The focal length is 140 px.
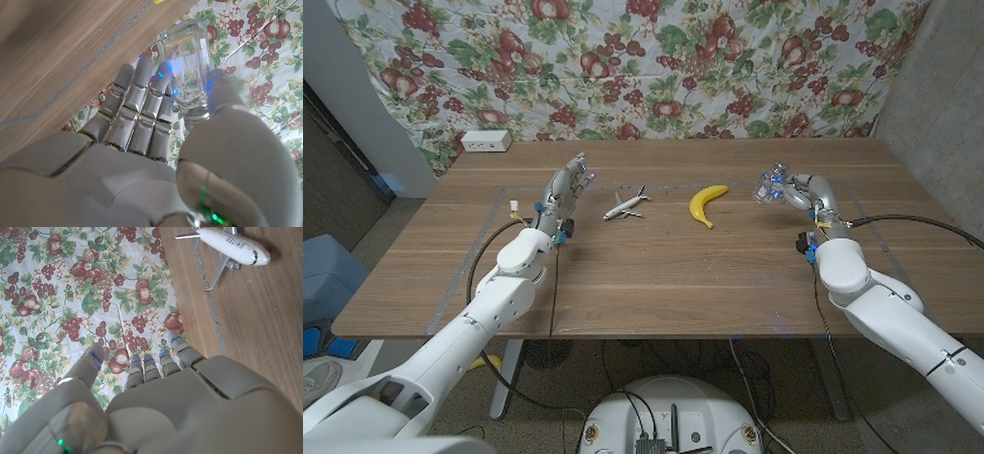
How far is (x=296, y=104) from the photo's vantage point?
54.7 cm

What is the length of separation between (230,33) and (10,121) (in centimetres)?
69.6

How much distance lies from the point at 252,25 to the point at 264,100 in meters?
0.267

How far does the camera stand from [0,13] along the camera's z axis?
5.24 inches

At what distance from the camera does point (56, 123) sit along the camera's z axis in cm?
51.6

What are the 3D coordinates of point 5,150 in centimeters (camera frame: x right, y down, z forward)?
(-39.8, 9.5, 39.3)

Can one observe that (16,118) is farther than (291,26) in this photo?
No

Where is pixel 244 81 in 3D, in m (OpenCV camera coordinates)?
(0.367, -0.117, 0.555)

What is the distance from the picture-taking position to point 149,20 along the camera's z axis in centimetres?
36.9

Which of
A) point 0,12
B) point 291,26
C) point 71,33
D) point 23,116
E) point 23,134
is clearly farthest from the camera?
point 291,26

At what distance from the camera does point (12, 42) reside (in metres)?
0.163

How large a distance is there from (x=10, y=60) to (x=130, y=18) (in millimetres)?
210

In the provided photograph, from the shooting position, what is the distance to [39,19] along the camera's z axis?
0.534 feet

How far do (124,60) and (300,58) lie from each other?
648 mm

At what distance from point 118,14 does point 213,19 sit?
1.433ft

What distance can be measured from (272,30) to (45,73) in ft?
2.359

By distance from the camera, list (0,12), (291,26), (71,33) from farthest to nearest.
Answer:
(291,26) > (71,33) > (0,12)

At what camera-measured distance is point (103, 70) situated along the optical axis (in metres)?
0.421

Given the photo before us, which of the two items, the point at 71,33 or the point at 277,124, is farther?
the point at 277,124

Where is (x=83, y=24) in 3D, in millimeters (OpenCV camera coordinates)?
(-100, -122, 215)

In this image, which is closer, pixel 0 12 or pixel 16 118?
pixel 0 12

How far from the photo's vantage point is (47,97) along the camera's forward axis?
319 millimetres

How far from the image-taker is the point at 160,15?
385mm
